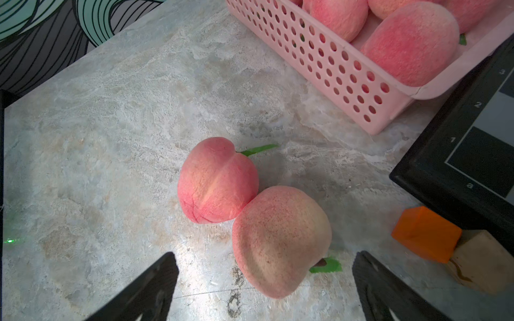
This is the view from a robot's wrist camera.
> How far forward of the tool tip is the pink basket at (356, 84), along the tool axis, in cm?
Around 12.2 cm to go.
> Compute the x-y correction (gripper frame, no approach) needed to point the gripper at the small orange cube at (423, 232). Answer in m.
You'd move 0.129 m right and 0.026 m down.
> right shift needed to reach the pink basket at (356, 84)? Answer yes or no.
yes
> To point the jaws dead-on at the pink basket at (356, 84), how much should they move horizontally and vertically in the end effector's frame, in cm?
Move 8.8 cm right and 7.1 cm up.
